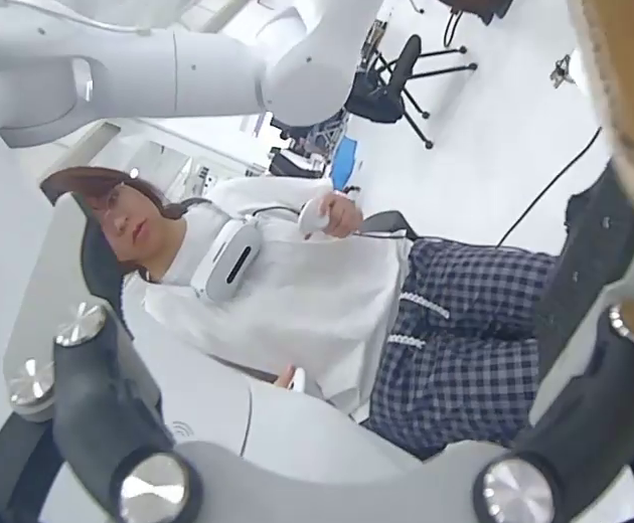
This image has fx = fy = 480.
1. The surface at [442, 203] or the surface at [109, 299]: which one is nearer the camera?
the surface at [109, 299]
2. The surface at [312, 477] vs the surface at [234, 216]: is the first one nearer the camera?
yes
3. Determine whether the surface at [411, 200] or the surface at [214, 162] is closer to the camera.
the surface at [411, 200]
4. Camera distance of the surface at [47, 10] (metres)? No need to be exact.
0.40 m
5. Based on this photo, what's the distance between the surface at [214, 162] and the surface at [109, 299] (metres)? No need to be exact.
5.40 m
